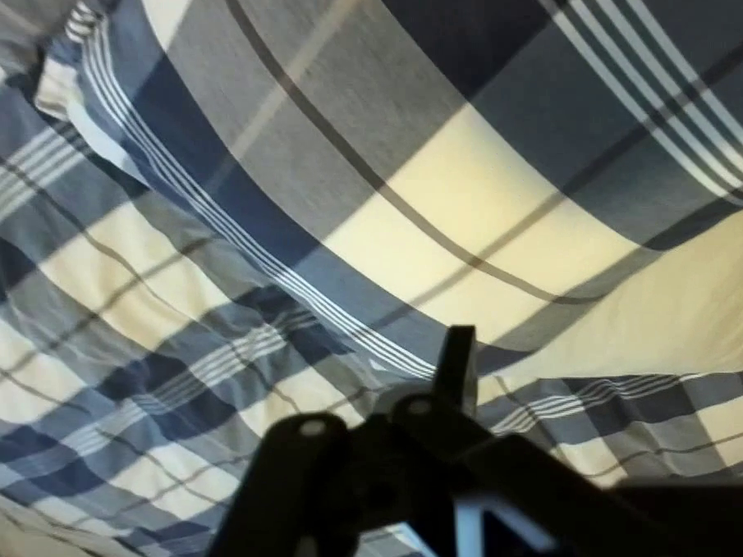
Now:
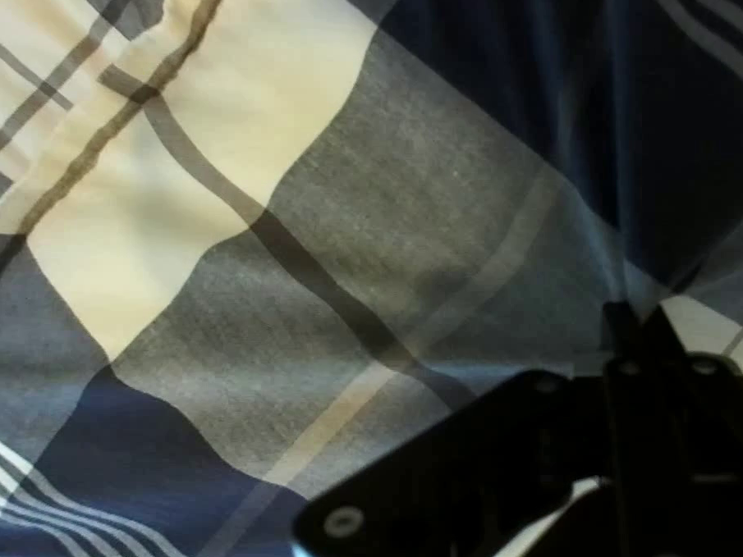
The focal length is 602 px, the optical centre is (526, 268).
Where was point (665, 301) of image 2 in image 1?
moved
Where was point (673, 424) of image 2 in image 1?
on the gripper
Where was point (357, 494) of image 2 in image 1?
on the gripper
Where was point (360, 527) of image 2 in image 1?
on the gripper
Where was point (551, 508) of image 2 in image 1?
on the gripper
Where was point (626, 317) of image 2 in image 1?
on the gripper
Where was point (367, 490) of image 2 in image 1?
on the gripper
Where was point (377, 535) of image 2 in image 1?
on the gripper
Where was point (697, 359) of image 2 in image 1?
on the gripper
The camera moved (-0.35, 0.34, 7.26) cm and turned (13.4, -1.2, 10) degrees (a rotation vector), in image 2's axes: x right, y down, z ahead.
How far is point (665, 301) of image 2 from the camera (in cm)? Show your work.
Same point in image 1: it moved, so can't triangulate
Estimated depth ≈ 16.7 cm
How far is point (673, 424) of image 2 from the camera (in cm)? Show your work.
Same point in image 1: it moves with the camera, so can't triangulate
Estimated depth ≈ 10.1 cm
